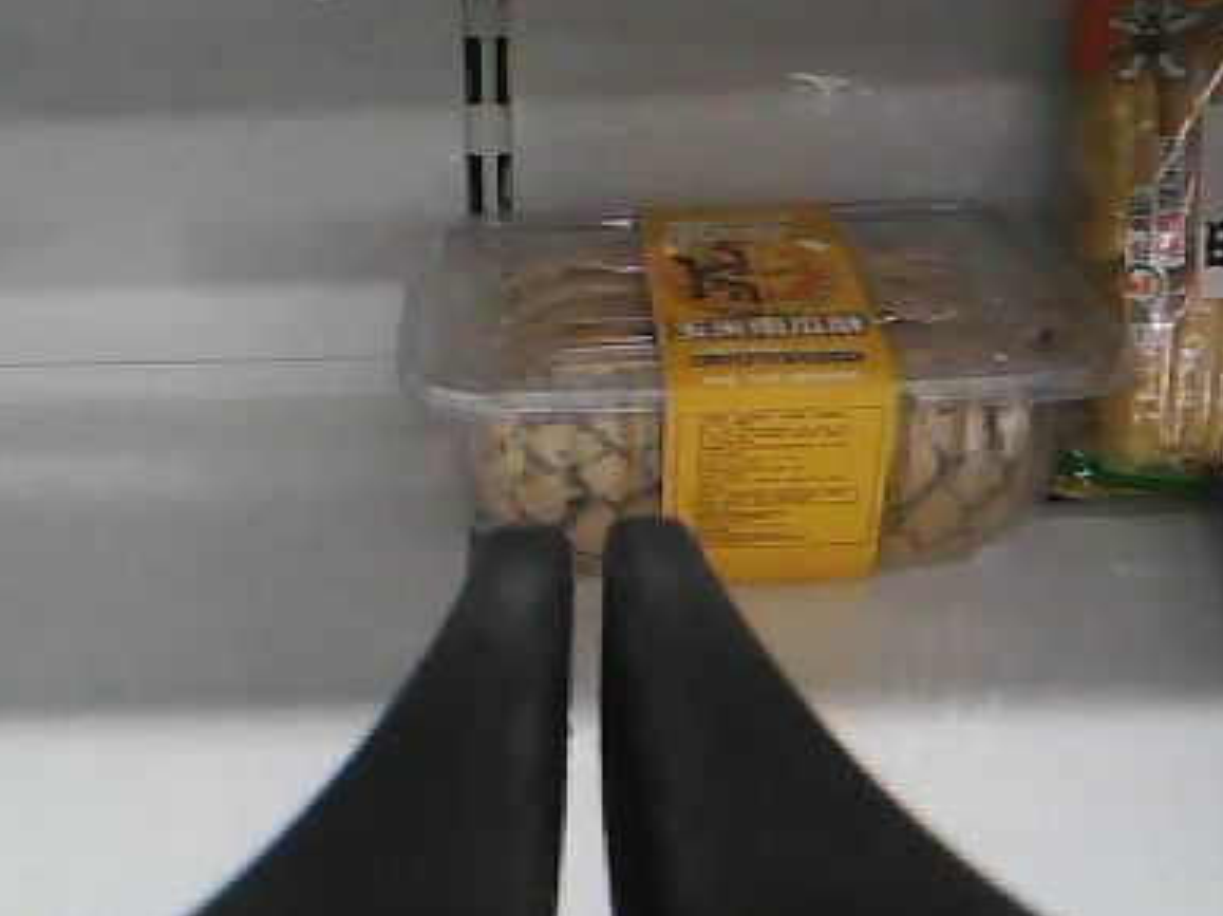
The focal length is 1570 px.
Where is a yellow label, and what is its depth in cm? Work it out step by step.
Pixel: (777, 362)
Edge pixels: (667, 400), (894, 381)
Size in pixels = √((894 − 667)² + (400 − 381)²) = 228 px
Physical size ≈ 7.2 cm
Depth = focal length × physical size ÷ size in pixels = 1570 × 7.2 ÷ 228 = 49.6 cm
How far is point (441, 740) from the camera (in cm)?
8.5
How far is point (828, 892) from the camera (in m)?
0.070
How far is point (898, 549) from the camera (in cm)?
54.2
